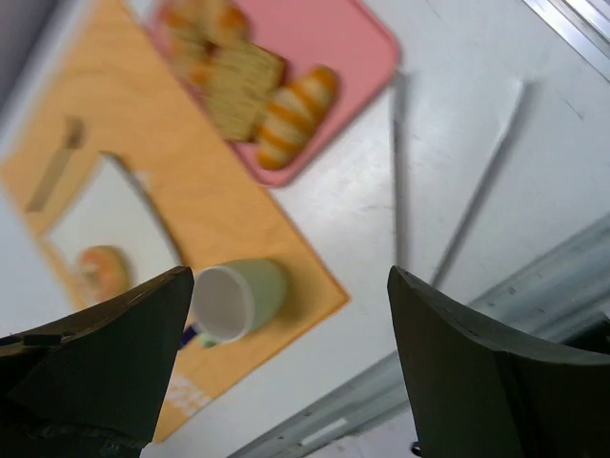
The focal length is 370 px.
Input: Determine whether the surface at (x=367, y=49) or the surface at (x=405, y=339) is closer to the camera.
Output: The surface at (x=405, y=339).
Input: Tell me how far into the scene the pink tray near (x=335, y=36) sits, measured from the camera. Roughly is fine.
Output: 41 cm.
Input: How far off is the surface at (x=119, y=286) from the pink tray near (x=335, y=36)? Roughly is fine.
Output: 45 cm.
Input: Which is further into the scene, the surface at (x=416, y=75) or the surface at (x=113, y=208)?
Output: The surface at (x=113, y=208).
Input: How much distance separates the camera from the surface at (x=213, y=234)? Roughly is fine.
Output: 50 cm.
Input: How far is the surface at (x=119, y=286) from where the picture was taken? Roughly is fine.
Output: 55 cm.
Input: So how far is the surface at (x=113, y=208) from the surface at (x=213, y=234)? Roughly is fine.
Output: 18 cm.
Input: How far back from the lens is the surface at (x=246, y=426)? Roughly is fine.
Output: 52 cm.
